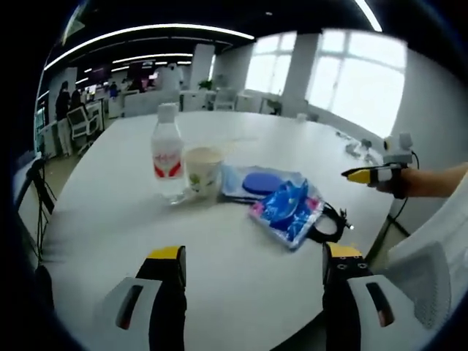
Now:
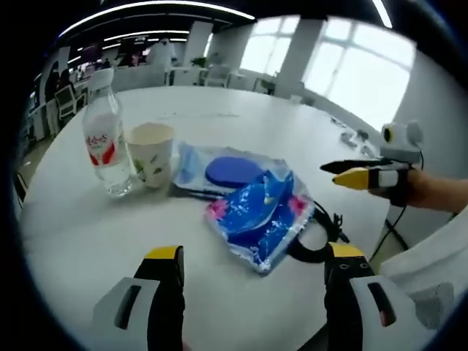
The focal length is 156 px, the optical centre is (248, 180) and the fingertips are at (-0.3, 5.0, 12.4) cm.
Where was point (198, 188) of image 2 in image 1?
[240, 195]
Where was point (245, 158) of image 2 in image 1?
[269, 173]
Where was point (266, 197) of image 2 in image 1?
[290, 198]
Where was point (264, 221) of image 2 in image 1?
[290, 214]
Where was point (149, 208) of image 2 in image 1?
[204, 211]
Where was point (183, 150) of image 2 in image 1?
[224, 169]
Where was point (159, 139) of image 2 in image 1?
[216, 159]
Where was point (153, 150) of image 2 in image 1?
[208, 167]
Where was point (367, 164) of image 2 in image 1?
[370, 168]
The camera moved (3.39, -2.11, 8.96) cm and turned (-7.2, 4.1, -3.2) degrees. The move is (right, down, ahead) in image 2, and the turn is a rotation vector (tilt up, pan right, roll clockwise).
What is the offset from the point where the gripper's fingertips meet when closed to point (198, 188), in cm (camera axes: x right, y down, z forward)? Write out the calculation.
In image 1: (240, 195)
Lens distortion: small
Corrected for the turn = (240, 195) rotated by (7.2, -4.1, 3.2) degrees = (229, 175)
Parallax in x = 229 - 198 = 31 px
Pixels from centre = 229 - 248 = -19 px
Depth = (focal length * move right - pixels from centre * move ahead) / parallax = (156 * 3.39 - (-19) * 8.96) / 31 = (528.84 - (-170.24)) / 31 = 699.08 / 31 = 22.6 cm
Right of the camera ≈ -7.5 cm
Down from the camera ≈ 1.2 cm
From the fingertips = (right, down, depth) - fingertips = (-7.5, 1.2, 22.6) - (-0.3, 5.0, 12.4) = (-7.2, -3.8, 10.2) cm
Between the fingers? no
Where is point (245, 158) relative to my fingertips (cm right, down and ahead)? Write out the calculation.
In image 1: (269, 173)
Lens distortion: small
Corrected for the turn = (269, 173) rotated by (7.2, -4.1, 3.2) degrees = (259, 154)
Parallax in x = 259 - 245 = 14 px
Pixels from centre = 259 - 248 = 11 px
Depth = (focal length * move right - pixels from centre * move ahead) / parallax = (156 * 3.39 - 11 * 8.96) / 14 = (528.84 - 98.56) / 14 = 430.28 / 14 = 30.7 cm
Right of the camera = (x - centre x) * depth / focal length = (245 - 248) * 30.7 / 156 = -0.6 cm
Down from the camera = (y - centre y) * depth / focal length = (158 - 180) * 30.7 / 156 = -4.3 cm
From the fingertips = (right, down, depth) - fingertips = (-0.6, -4.3, 30.7) - (-0.3, 5.0, 12.4) = (-0.3, -9.3, 18.3) cm
Between the fingers? no
